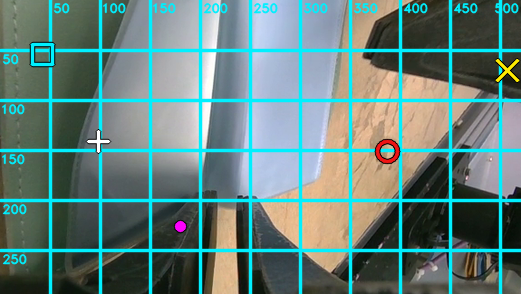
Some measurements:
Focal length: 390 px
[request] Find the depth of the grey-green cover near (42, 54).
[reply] 0.100 m
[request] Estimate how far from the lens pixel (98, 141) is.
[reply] 0.117 m
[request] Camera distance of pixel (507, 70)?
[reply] 0.110 m
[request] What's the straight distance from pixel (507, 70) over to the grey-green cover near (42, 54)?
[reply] 0.127 m
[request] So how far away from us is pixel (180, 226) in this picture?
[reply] 0.104 m
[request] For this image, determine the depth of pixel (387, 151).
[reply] 0.325 m
